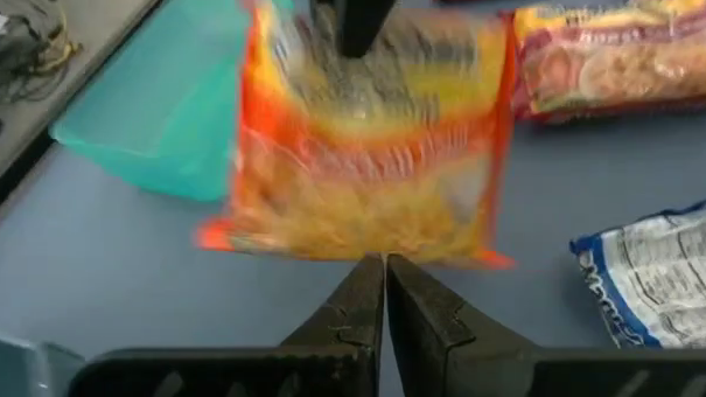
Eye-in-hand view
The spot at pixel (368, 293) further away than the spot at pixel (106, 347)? no
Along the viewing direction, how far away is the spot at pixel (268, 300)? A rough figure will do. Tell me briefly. 23 cm from the camera.
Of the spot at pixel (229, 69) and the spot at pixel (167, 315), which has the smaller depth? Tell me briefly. The spot at pixel (167, 315), I think.
